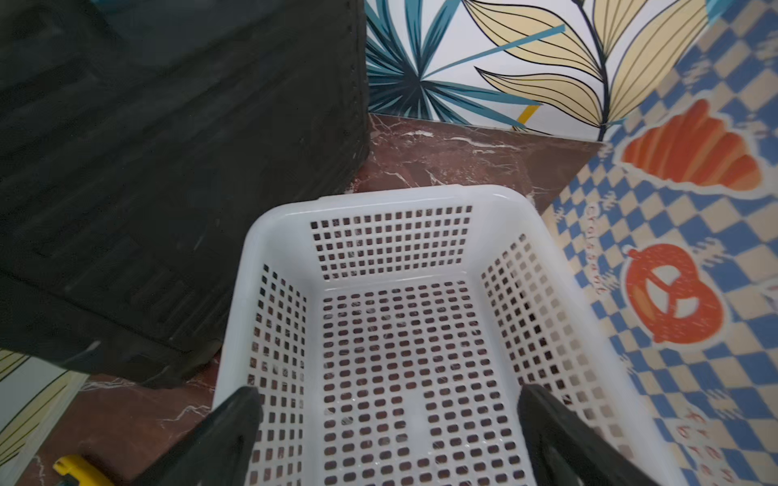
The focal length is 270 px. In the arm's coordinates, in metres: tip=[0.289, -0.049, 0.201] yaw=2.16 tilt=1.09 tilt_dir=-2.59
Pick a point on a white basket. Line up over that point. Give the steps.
White basket: pixel (409, 304)
Spot straight below the gripper: (373, 430)
Gap right in the picture ≈ 0.037 m
Gap up in the picture ≈ 0.113 m
Picture right, in the arm's axes = (cos(yaw), sin(yaw)) = (cos(2.16), sin(2.16)) = (-0.556, 0.831)
Picture up, in the arm's axes = (-sin(yaw), cos(yaw)) = (-0.831, -0.556)
Move = gap right × picture right + gap up × picture up = 0.037 × (-0.556, 0.831) + 0.113 × (-0.831, -0.556) = (-0.114, -0.032) m
Target = tip + move = (0.289, -0.049) + (-0.114, -0.032) = (0.175, -0.081) m
Distance to move = √((-0.114)² + (-0.032)²) = 0.118 m
Lined up already (within 0.02 m)? 0.118 ≥ 0.02, so no
